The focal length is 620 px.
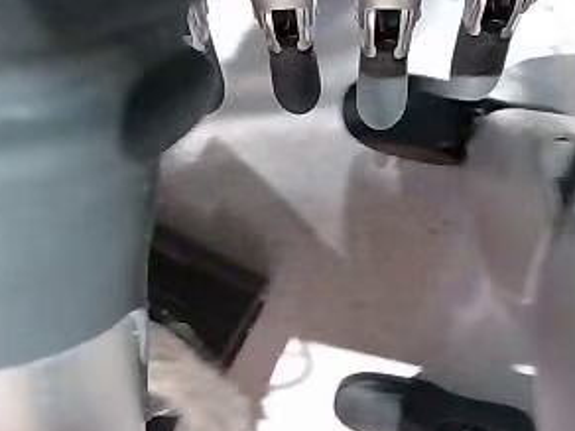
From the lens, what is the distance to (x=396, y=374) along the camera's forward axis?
0.590m

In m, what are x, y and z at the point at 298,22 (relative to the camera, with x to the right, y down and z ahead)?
(0.003, -0.048, 0.162)

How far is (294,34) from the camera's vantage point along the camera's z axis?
0.168 metres

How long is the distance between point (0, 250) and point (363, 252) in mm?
545

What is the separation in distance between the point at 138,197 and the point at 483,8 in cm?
11.6

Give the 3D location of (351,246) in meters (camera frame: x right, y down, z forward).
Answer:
(0.062, 0.031, 0.596)

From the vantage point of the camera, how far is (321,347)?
610mm

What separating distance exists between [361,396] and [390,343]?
58mm

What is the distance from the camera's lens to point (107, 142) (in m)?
0.058

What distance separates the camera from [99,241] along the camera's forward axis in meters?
0.062

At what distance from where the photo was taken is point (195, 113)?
65 millimetres

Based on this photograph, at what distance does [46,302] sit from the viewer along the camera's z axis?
6.2 cm

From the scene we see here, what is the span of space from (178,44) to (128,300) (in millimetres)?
27

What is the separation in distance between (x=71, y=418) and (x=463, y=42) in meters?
0.138

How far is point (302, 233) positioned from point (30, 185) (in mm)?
559

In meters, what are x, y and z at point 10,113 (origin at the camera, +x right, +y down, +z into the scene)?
(-0.023, -0.008, 0.053)

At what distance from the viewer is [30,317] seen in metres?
0.062

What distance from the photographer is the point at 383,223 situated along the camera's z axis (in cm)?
58.2
